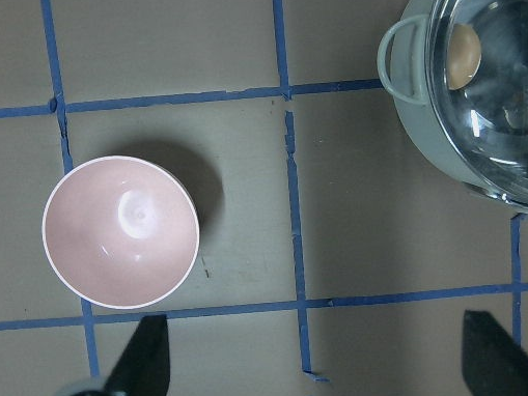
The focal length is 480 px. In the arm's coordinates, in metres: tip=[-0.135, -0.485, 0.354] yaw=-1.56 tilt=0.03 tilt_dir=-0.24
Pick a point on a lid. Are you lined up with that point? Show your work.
Lid: pixel (522, 115)
Where the gripper would land: (286, 179)
Error right in the image ≈ 0.234 m
Error up in the image ≈ 0.063 m
Image right, in the arm's axes = (cos(yaw), sin(yaw)) = (cos(-1.56), sin(-1.56)) = (0.011, -1.000)
Image up, in the arm's axes = (-sin(yaw), cos(yaw)) = (1.000, 0.011)
Move = error right * image right + error up * image up = 0.234 * (0.011, -1.000) + 0.063 * (1.000, 0.011) = (0.066, -0.233) m
New position = tip + move = (-0.135, -0.485) + (0.066, -0.233) = (-0.069, -0.718) m
Distance to move = sqrt(0.066^2 + (-0.233)^2) = 0.242 m
Lined up (within 0.02 m)? 0.242 >= 0.02, so no
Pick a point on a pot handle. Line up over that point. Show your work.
Pot handle: pixel (418, 99)
Where the gripper would land: (286, 179)
Error right in the image ≈ 0.106 m
Error up in the image ≈ 0.081 m
Image right, in the arm's axes = (cos(yaw), sin(yaw)) = (cos(-1.56), sin(-1.56)) = (0.011, -1.000)
Image up, in the arm's axes = (-sin(yaw), cos(yaw)) = (1.000, 0.011)
Move = error right * image right + error up * image up = 0.106 * (0.011, -1.000) + 0.081 * (1.000, 0.011) = (0.082, -0.105) m
New position = tip + move = (-0.135, -0.485) + (0.082, -0.105) = (-0.053, -0.590) m
Distance to move = sqrt(0.082^2 + (-0.105)^2) = 0.133 m
Lined up already (within 0.02 m)? 0.133 >= 0.02, so no
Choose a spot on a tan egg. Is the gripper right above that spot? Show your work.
Tan egg: pixel (464, 53)
Where the gripper would land: (286, 179)
Error right in the image ≈ 0.160 m
Error up in the image ≈ 0.121 m
Image right, in the arm's axes = (cos(yaw), sin(yaw)) = (cos(-1.56), sin(-1.56)) = (0.011, -1.000)
Image up, in the arm's axes = (-sin(yaw), cos(yaw)) = (1.000, 0.011)
Move = error right * image right + error up * image up = 0.160 * (0.011, -1.000) + 0.121 * (1.000, 0.011) = (0.123, -0.159) m
New position = tip + move = (-0.135, -0.485) + (0.123, -0.159) = (-0.012, -0.644) m
Distance to move = sqrt(0.123^2 + (-0.159)^2) = 0.201 m
Lined up (within 0.02 m)? 0.201 >= 0.02, so no
